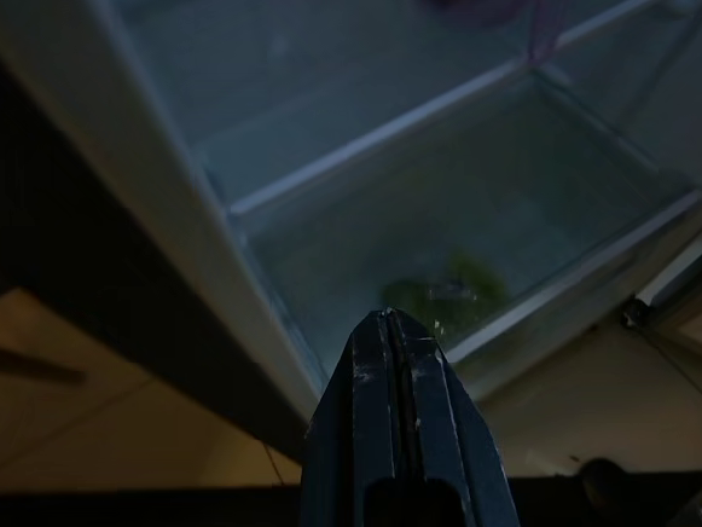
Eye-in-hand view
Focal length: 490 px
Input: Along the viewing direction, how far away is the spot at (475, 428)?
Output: Around 2.9 inches
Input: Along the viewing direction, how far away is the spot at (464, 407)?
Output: Around 3.0 inches
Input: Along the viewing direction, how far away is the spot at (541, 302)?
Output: Around 19.4 inches
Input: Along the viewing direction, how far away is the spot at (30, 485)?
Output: Around 31.4 inches
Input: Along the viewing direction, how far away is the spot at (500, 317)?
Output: Around 19.2 inches
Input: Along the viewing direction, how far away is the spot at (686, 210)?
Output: Around 21.1 inches
